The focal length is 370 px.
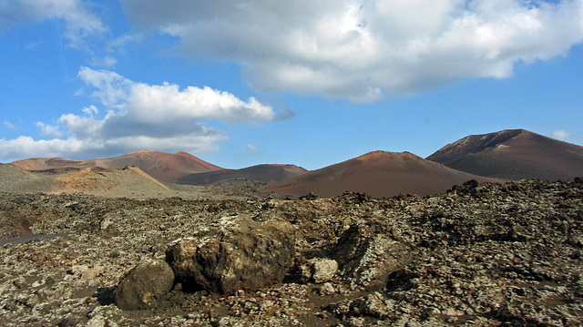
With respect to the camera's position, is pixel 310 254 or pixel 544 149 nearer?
pixel 310 254

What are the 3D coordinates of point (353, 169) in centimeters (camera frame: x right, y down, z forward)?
(773, 79, 4541)

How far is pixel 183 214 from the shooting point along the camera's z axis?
618 inches

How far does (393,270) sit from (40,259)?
9422mm

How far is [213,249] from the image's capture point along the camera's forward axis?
285 inches

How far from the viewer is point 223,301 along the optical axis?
22.8 ft

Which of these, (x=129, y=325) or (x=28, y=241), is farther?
(x=28, y=241)

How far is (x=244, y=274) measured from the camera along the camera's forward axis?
23.6 feet

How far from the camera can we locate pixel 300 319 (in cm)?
621

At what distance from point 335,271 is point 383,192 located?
30.1 meters

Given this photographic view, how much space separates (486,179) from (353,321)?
157ft

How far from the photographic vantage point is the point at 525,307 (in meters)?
5.77

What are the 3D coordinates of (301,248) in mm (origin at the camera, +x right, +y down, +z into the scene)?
(270, 2389, 10336)

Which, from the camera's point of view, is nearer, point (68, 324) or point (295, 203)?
point (68, 324)

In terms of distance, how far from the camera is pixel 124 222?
15.1 meters

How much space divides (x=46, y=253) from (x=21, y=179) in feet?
101

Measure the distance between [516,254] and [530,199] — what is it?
3.81 m

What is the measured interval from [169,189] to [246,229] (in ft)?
124

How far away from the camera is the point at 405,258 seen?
8.09 m

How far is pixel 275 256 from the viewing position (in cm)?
756

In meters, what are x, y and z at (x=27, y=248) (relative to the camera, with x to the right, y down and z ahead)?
(-8.03, 2.58, 11.16)

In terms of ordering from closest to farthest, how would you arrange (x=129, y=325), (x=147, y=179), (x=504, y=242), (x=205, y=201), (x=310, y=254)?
(x=129, y=325), (x=504, y=242), (x=310, y=254), (x=205, y=201), (x=147, y=179)

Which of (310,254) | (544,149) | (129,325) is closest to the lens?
(129,325)
